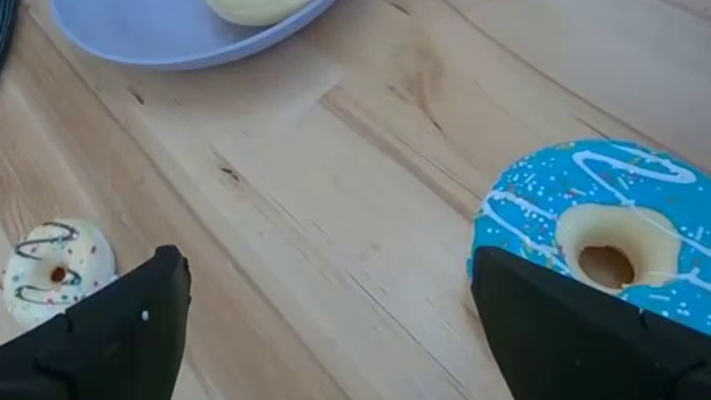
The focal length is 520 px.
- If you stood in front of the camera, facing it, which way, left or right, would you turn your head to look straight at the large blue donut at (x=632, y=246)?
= left
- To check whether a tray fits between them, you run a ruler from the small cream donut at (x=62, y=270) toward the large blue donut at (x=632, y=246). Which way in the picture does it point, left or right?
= right
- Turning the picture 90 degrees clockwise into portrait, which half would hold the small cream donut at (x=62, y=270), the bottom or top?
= top
